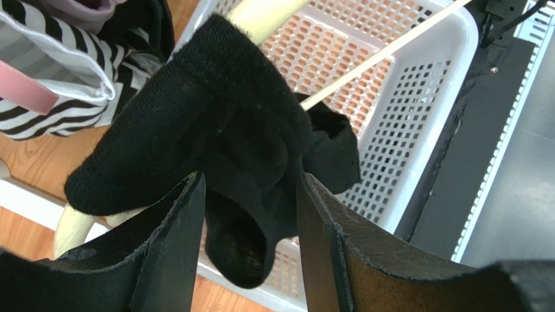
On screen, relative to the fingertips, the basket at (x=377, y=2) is higher.
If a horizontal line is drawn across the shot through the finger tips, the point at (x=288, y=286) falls below it.
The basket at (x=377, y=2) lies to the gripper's right.
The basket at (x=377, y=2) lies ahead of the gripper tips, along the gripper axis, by 29.7 cm.
